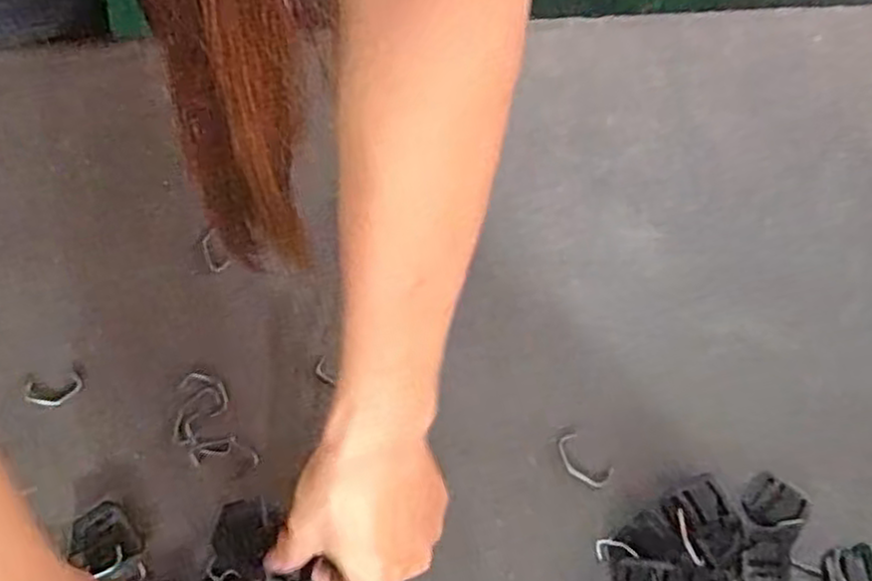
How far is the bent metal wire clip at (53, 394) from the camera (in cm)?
43.1
